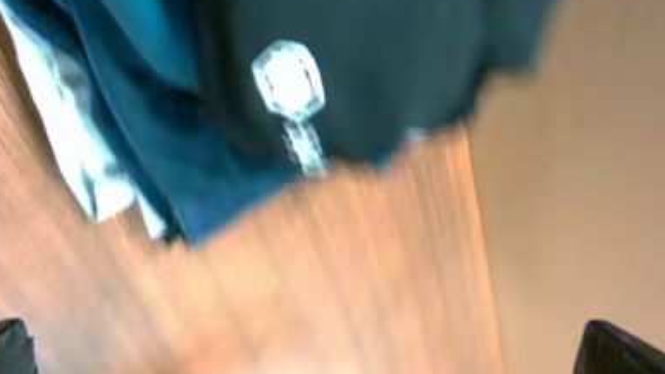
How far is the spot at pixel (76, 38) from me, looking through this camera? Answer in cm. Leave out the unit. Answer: 24.6
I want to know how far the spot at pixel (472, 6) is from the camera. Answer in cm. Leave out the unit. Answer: 21.8
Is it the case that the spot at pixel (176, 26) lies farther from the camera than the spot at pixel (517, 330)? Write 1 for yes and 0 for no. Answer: 0
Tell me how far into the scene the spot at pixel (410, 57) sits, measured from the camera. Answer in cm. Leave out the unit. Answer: 20.8
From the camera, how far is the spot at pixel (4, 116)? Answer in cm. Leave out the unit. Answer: 30.1
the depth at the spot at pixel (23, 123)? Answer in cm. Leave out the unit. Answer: 30.9
